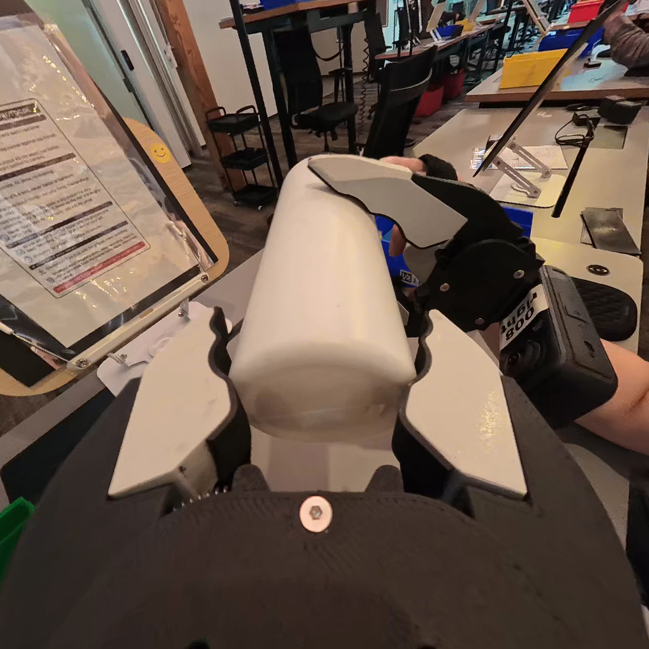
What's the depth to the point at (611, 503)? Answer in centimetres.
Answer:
Approximately 29.4 cm.
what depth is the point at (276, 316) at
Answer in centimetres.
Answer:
Approximately 9.1 cm.
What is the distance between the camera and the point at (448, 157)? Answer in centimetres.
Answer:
Approximately 108.6 cm.
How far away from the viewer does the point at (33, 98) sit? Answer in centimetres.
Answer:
Approximately 29.4 cm.
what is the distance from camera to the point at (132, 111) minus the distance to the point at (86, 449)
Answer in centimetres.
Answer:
Approximately 315.7 cm.
